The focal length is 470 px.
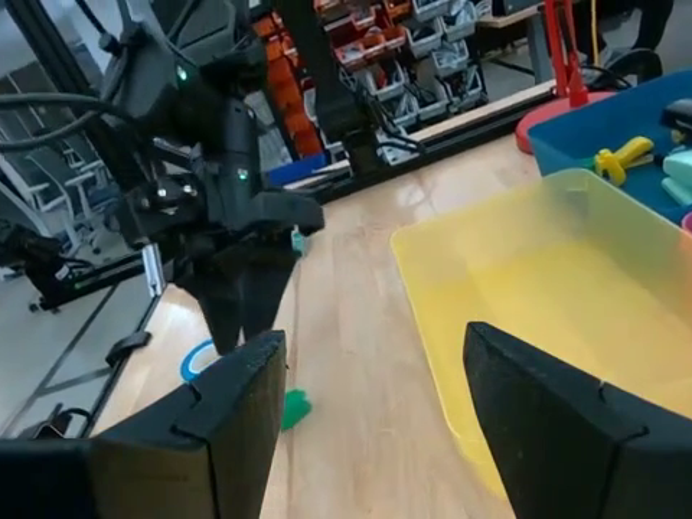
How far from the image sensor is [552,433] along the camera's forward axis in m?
0.071

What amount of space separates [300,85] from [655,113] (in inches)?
88.11

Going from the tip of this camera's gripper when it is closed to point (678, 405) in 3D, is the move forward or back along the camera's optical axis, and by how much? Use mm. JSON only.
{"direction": "forward", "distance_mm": 120}

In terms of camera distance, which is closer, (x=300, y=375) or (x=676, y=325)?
(x=676, y=325)

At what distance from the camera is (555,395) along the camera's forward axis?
71 millimetres

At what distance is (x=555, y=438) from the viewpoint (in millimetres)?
71

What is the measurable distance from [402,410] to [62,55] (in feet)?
2.170

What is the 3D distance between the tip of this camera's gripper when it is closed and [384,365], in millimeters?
302

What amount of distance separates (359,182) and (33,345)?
9.649 ft

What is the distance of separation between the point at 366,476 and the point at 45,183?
409.2 cm

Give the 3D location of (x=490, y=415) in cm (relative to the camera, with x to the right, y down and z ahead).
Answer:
(2.8, 3.1, 9.2)

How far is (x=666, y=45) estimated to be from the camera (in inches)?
123.90

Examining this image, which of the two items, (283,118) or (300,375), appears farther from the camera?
(283,118)

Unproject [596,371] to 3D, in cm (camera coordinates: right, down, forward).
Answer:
(17.0, 7.6, 32.2)

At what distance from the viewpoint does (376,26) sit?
7.171 ft

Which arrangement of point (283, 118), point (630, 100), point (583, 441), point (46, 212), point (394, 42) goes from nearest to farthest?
point (583, 441) < point (630, 100) < point (394, 42) < point (283, 118) < point (46, 212)

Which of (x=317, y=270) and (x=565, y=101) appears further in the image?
(x=565, y=101)

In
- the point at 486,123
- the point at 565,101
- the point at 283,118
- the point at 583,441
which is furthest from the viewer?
the point at 283,118

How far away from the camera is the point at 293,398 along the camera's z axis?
0.383 m

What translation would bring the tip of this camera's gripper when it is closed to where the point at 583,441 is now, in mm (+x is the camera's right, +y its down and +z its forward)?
(26, 6, -45)

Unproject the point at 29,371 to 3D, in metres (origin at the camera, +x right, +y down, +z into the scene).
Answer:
(-1.802, 0.635, 2.552)

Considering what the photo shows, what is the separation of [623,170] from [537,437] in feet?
1.641

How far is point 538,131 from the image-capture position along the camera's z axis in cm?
54.5

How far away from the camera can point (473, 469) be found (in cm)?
29.3

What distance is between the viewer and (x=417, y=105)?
7.375 feet

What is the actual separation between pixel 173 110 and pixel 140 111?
21 millimetres

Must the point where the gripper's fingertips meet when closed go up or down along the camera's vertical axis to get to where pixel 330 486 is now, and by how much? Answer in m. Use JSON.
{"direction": "down", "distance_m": 0.138}
